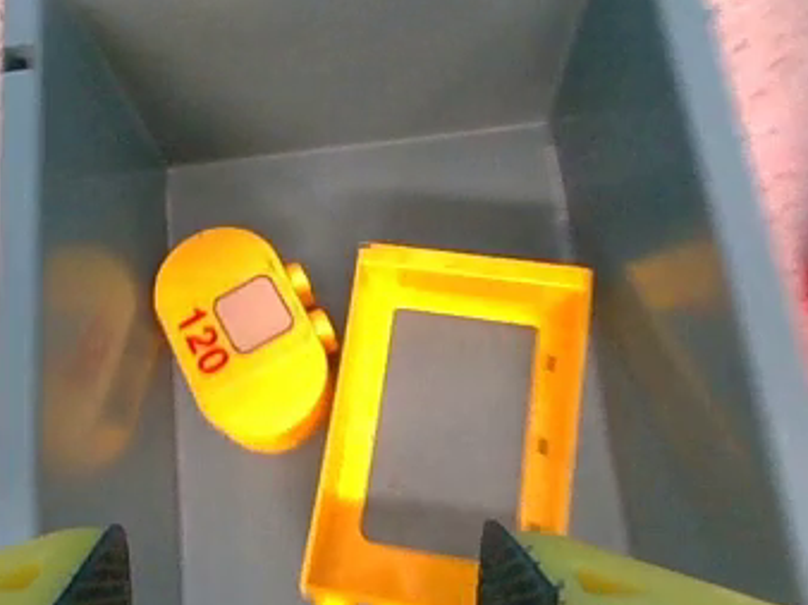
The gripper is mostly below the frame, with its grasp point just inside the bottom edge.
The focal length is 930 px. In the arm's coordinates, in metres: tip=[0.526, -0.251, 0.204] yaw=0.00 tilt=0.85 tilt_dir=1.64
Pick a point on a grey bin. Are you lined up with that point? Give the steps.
Grey bin: pixel (469, 60)
Going straight down, the gripper lands at: (358, 595)
Offset right in the image: about 0.035 m
Offset up in the image: about 0.144 m
Image right, in the arm's axes = (cos(yaw), sin(yaw)) = (cos(0.00), sin(0.00)) = (1.000, 0.000)
Image up, in the arm's axes = (-sin(yaw), cos(yaw)) = (0.000, 1.000)
Move = offset right * image right + offset up * image up = 0.035 * (1.000, 0.000) + 0.144 * (0.000, 1.000) = (0.035, 0.144) m
Goal = tip + move = (0.526, -0.251) + (0.035, 0.144) = (0.561, -0.107) m
Distance to move = sqrt(0.035^2 + 0.144^2) = 0.148 m
Lined up (within 0.02 m)? 0.148 >= 0.02, so no
